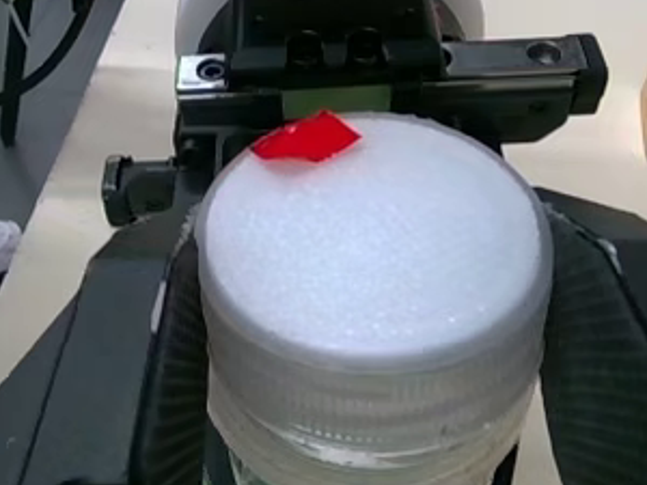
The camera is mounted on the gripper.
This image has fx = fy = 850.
If I'm looking through this camera, how far away is the point at (604, 251)?
~79 mm
If I'm looking through this camera, how far away is the point at (236, 126)?
~140 mm
If I'm looking through this camera, how far away is the point at (54, 246)?
~339 mm
If I'm looking through this camera, how far away is the point at (35, 408)?
~65 mm
If I'm looking through this camera, how far away is the point at (477, 264)?
~84 mm
If I'm looking through this camera, how far away is the point at (48, 276)?
~329 mm
